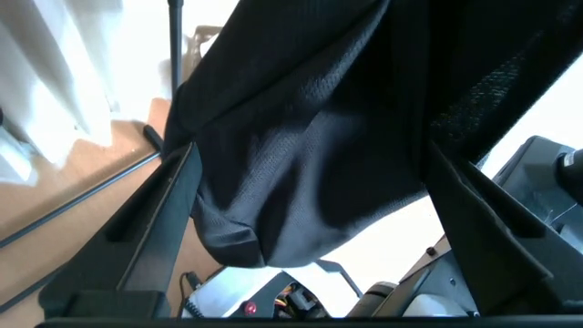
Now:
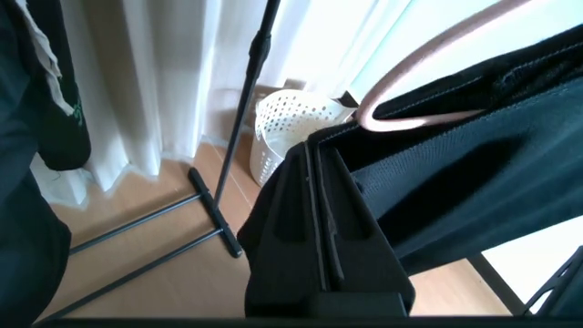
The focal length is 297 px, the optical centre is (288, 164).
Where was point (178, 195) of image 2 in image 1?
[136, 156]
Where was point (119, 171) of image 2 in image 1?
[64, 139]
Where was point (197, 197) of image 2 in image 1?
[157, 155]
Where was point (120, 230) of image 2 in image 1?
[79, 199]
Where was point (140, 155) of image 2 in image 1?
[83, 118]
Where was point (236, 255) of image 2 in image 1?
hidden
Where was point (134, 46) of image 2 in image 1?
out of view
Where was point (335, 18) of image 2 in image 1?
out of view
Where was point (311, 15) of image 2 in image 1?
out of view
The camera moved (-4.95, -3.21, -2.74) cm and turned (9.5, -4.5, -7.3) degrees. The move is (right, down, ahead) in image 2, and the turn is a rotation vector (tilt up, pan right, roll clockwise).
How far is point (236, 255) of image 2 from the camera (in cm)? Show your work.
Same point in image 1: hidden, so can't triangulate
Depth by eye ≈ 110.1 cm
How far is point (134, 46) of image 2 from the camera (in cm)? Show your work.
Same point in image 1: out of view, so can't triangulate
Depth by eye ≈ 63.2 cm
